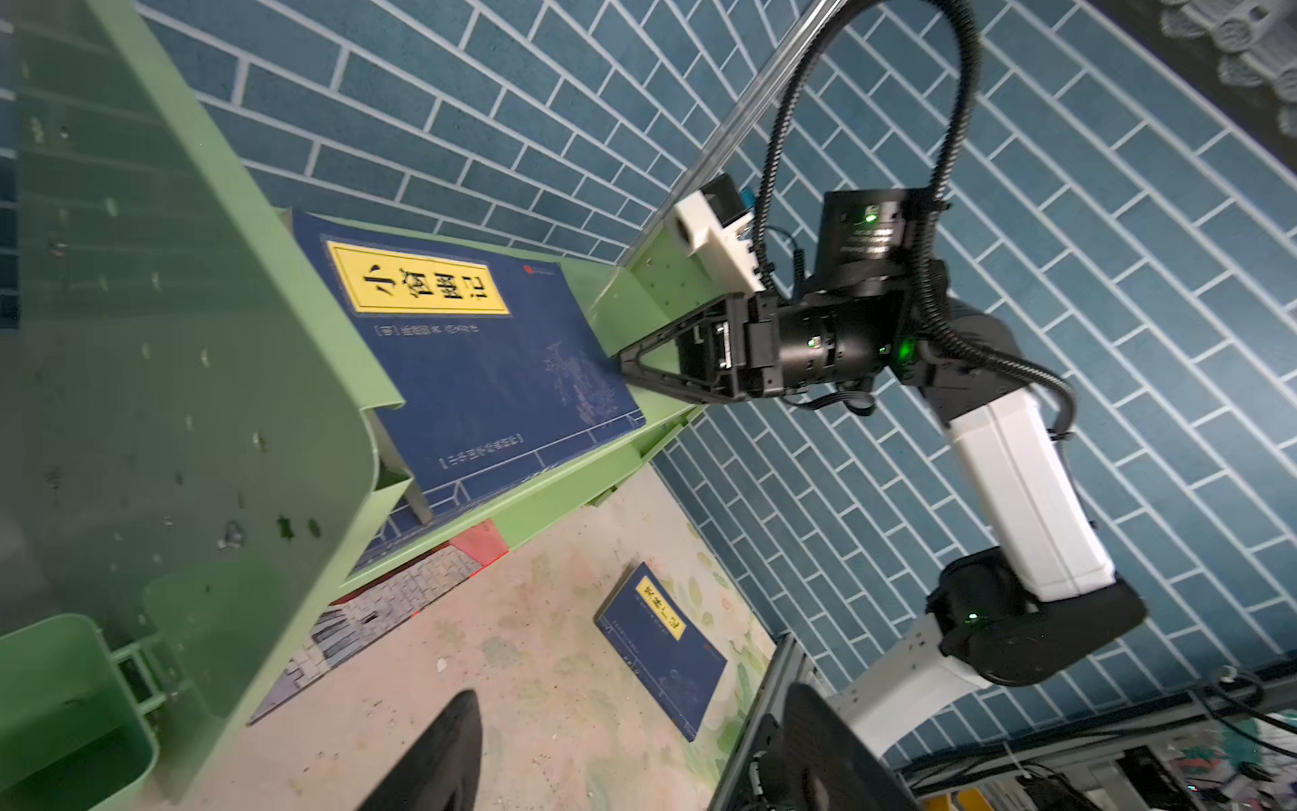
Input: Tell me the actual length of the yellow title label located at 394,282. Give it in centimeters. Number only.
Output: 8.4
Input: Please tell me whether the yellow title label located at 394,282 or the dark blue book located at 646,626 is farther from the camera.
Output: dark blue book
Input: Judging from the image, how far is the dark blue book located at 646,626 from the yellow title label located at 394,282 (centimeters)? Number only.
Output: 53.1
